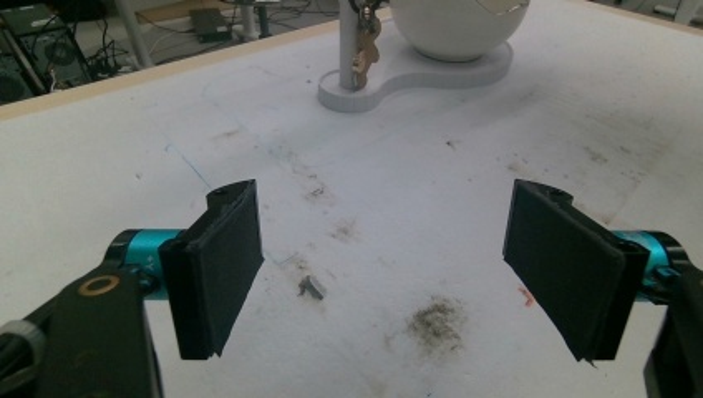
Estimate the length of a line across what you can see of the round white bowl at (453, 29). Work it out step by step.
Real span ≈ 10.8 cm
Edge pixels: (400, 30), (514, 30)
Span in pixels = 514 - 400 = 114 px
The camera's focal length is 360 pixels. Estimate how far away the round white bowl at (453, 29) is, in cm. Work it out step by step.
Depth = focal length · real span / span in pixels = 360 · 10.8 / 114 = 34.1 cm
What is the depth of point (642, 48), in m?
0.46
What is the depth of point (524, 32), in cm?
48.5
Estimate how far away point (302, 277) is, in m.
0.20
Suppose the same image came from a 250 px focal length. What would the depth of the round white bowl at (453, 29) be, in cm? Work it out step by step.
Depth = focal length · real span / span in pixels = 250 · 10.8 / 114 = 23.7 cm
